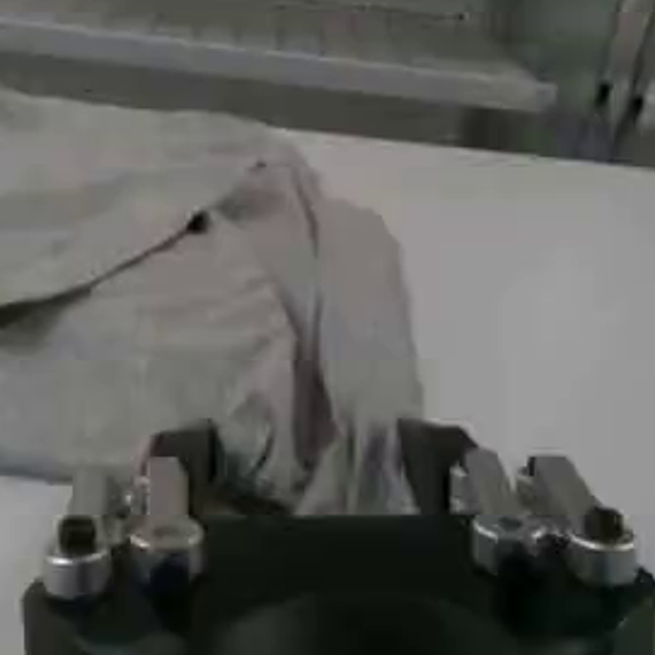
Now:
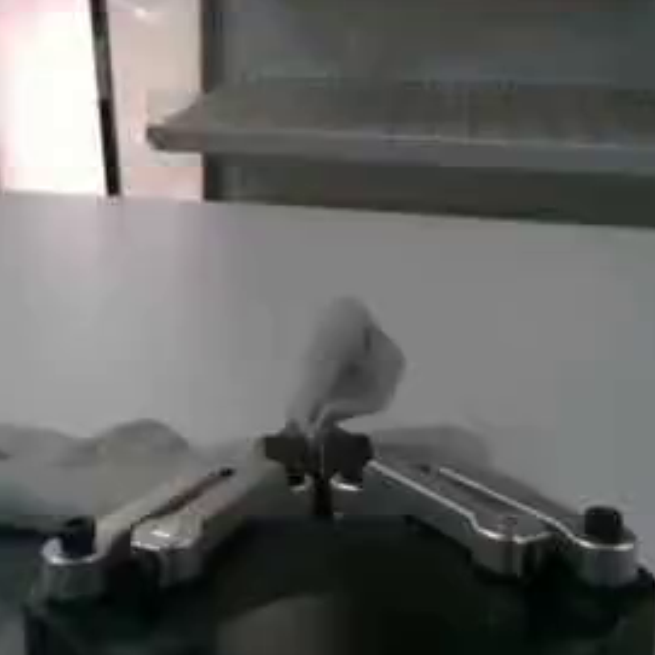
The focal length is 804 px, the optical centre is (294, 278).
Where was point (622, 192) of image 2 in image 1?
[387, 116]
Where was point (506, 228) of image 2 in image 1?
[246, 133]
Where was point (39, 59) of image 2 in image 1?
out of view
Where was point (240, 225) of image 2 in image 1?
out of view
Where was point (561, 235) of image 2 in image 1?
[307, 144]
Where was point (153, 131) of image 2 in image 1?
out of view
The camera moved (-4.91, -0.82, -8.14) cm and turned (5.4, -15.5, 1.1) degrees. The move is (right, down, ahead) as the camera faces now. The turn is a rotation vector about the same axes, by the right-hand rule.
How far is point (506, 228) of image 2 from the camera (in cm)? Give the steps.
Same point in image 1: (246, 133)
Lens distortion: small
Without the rotation = (246, 133) rotated by (-5.4, 15.5, -1.1) degrees = (463, 207)
Disparity in x = 463 − 506 = -43 px
Pixels from centre = 463 − 294 = 169 px
Depth = (focal length × move right − pixels from centre × move ahead) ÷ disparity = (804 × (-4.91) − 169 × (-8.14)) ÷ (-43) = (-3947.64 − (-1375.66)) ÷ (-43) = -2571.98 ÷ (-43) = 59.8 cm
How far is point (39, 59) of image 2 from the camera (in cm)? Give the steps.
Same point in image 1: out of view, so can't triangulate
Depth by eye ≈ 186.3 cm
